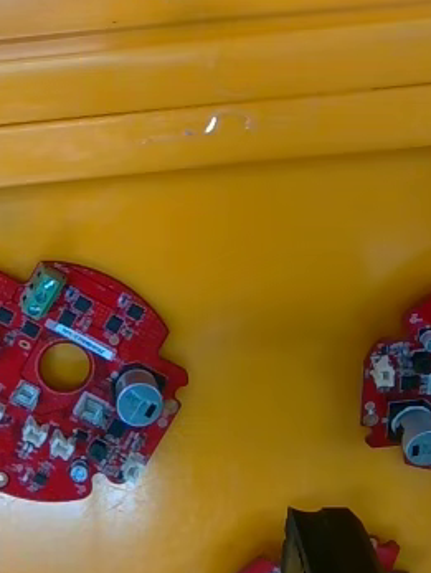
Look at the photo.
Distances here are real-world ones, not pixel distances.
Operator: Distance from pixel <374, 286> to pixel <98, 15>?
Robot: 137 mm.
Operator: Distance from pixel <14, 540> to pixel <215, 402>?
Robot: 105 mm.
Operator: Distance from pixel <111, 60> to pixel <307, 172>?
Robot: 98 mm.
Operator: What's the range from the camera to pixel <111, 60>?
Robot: 148 mm.
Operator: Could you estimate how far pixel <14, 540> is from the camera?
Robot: 272 mm.
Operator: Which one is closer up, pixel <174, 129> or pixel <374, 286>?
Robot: Pixel <174, 129>.
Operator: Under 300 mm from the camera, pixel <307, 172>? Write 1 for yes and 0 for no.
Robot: 1
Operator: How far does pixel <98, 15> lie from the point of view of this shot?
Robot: 201 mm.
